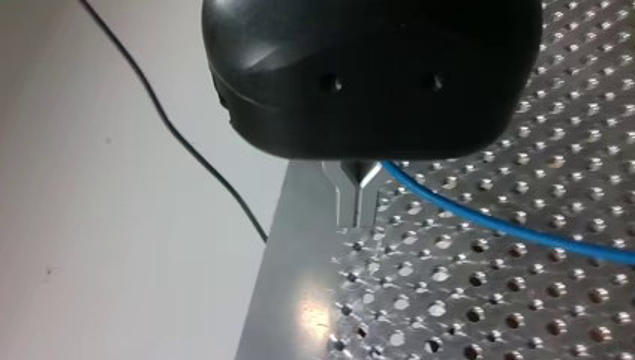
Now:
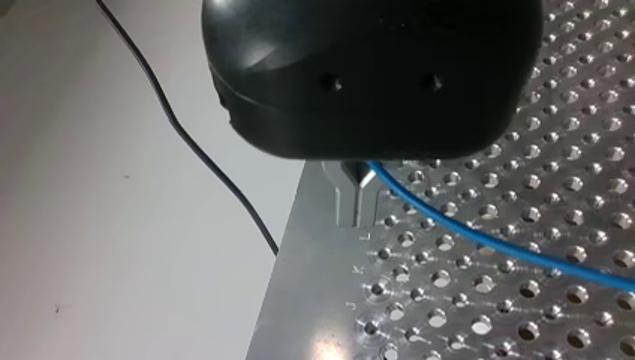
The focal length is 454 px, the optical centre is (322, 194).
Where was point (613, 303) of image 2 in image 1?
[542, 292]
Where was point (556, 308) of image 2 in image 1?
[497, 295]
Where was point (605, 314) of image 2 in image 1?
[536, 301]
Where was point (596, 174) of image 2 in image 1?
[539, 180]
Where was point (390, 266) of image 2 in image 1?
[362, 257]
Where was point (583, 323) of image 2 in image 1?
[517, 308]
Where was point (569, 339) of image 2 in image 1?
[505, 321]
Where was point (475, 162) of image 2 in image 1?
[438, 165]
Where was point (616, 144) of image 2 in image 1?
[558, 153]
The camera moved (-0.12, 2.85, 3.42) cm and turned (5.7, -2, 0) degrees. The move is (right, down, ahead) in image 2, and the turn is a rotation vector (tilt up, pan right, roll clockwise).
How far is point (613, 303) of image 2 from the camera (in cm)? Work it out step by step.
In image 1: (542, 292)
Lens distortion: small
Without the rotation = (542, 292) rotated by (-5.7, 2, 0) degrees = (568, 343)
Disparity in x = 568 - 613 = -45 px
Pixels from centre = 568 - 322 = 246 px
Depth = (focal length × move right - pixels from centre × move ahead) / disparity = (454 × (-0.12) - 246 × 3.42) / (-45) = (-54.48 - 841.32) / (-45) = -895.8 / (-45) = 19.9 cm
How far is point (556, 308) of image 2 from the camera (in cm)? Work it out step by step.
In image 1: (497, 295)
Lens distortion: small
Without the rotation = (497, 295) rotated by (-5.7, 2, 0) degrees = (521, 346)
Disparity in y = 346 - 308 = 38 px
Pixels from centre = 346 - 194 = 152 px
Depth = (focal length × move down - pixels from centre × move ahead) / disparity = (454 × 2.85 - 152 × 3.42) / 38 = (1293.9 - 519.84) / 38 = 774.06 / 38 = 20.4 cm
